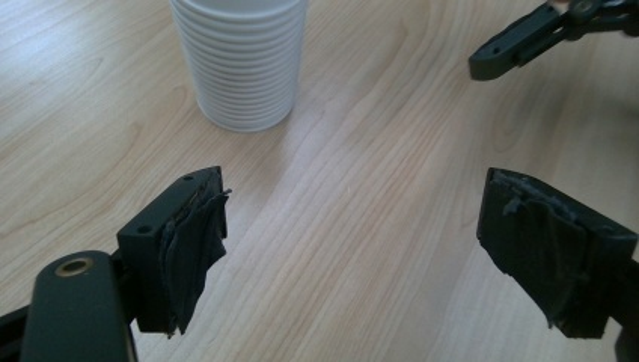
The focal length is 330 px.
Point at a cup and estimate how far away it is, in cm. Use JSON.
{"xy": [240, 33], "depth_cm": 15.8}
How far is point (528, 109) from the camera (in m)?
0.28
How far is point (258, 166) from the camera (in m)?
0.22
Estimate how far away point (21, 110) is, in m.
0.21
